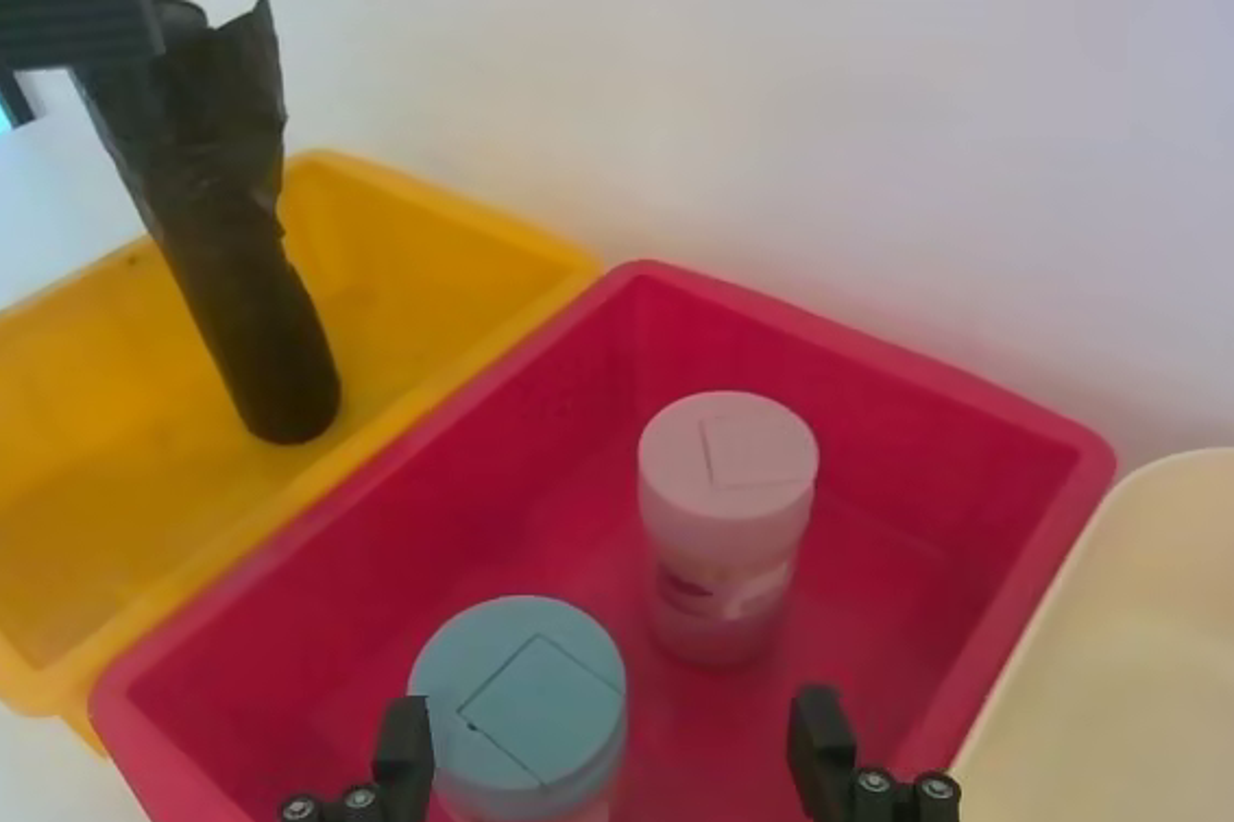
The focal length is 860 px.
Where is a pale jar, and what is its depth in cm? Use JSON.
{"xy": [727, 526], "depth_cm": 22.7}
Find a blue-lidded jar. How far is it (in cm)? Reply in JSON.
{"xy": [519, 707], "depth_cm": 19.0}
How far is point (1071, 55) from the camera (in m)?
0.237
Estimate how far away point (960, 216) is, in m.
0.284
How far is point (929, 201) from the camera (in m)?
0.286
